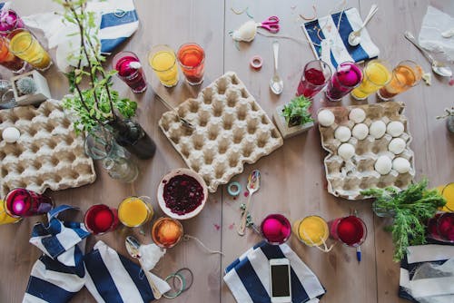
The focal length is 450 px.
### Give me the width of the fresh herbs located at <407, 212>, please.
0.7 feet

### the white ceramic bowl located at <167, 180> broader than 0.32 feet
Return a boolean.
True

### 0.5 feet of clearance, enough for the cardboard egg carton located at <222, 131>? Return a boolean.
False

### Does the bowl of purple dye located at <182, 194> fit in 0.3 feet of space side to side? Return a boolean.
False

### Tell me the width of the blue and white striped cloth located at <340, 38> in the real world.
0.9 feet

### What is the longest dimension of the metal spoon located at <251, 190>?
0.7 feet

